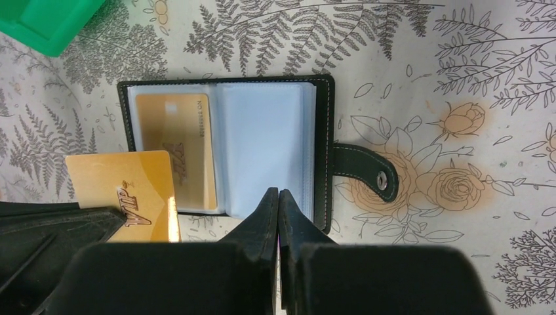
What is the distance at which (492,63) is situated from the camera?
0.465 feet

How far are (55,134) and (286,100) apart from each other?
0.257m

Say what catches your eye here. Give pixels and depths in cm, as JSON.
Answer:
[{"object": "card holder", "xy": [262, 142], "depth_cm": 18.5}]

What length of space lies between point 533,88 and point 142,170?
0.692 ft

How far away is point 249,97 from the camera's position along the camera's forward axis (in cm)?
18.1

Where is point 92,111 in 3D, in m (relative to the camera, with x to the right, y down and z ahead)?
(-0.171, -0.045, 0.255)

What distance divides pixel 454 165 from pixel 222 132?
0.144 m

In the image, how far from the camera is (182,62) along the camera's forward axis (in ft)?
0.683

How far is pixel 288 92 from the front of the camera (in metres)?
0.172

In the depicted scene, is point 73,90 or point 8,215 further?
point 73,90

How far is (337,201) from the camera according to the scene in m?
0.190

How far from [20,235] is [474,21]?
264mm

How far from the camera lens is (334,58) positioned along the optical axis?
16.9 cm

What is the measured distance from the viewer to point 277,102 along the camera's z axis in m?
0.176

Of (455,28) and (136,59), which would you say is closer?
(455,28)

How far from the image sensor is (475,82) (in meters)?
0.146

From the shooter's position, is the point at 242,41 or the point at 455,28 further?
the point at 242,41

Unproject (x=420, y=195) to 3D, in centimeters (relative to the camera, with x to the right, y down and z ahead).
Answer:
(8.4, 2.1, 17.0)
